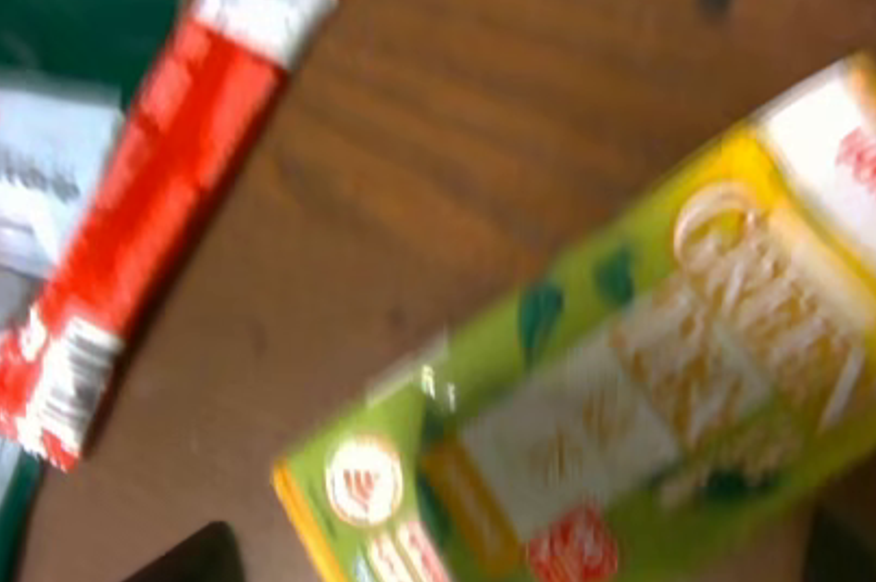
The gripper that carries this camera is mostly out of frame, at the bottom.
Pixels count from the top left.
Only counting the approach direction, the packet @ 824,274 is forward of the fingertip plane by 0.038 m.
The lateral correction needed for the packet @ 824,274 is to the right.
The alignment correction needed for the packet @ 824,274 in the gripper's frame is 0.053 m right and 0.029 m up.
